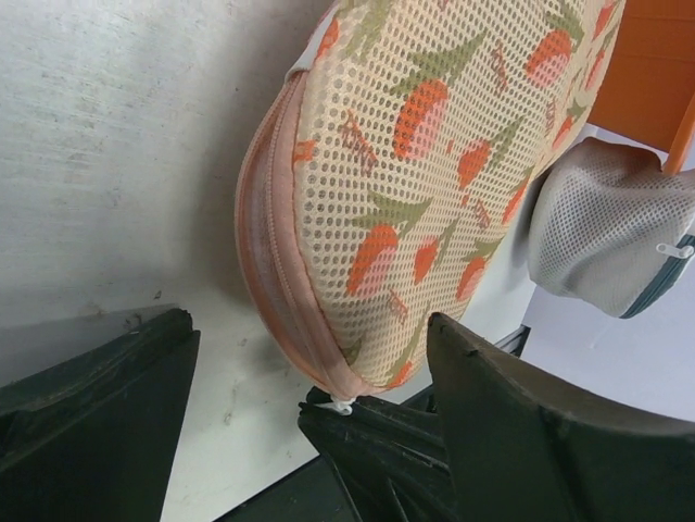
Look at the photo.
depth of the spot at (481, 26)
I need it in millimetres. 145
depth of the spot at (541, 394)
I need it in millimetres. 83
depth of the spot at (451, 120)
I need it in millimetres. 154
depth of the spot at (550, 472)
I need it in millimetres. 69
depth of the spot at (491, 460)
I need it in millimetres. 94
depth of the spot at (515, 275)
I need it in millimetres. 561
